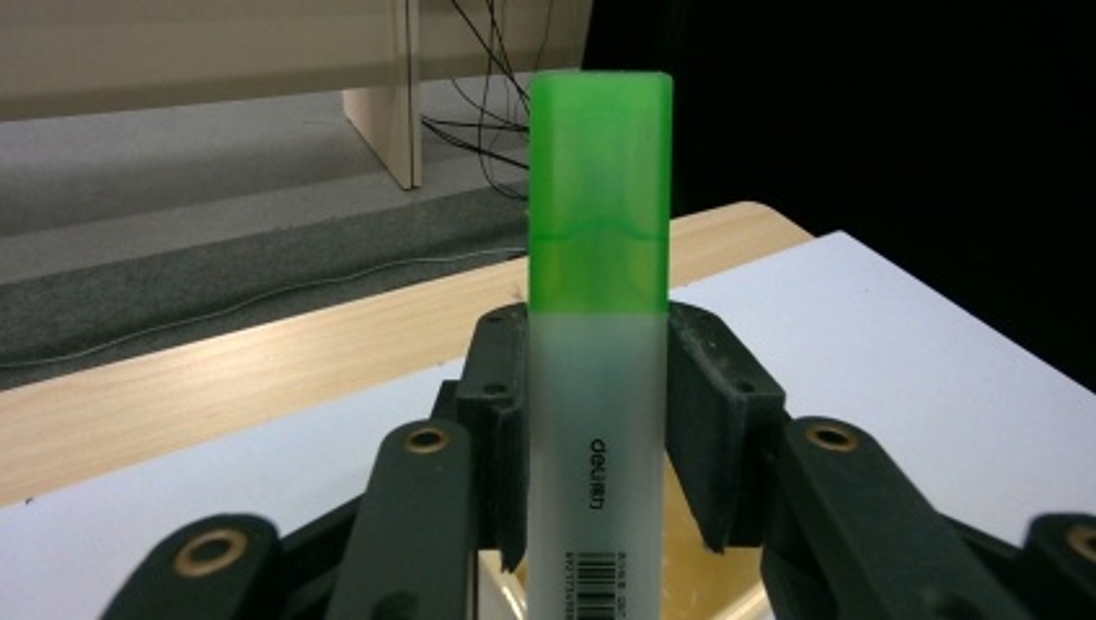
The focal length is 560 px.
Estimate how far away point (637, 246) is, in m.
0.082
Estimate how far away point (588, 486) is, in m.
0.090
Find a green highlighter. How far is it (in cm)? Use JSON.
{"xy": [603, 109], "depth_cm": 8.1}
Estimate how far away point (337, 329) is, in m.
0.383
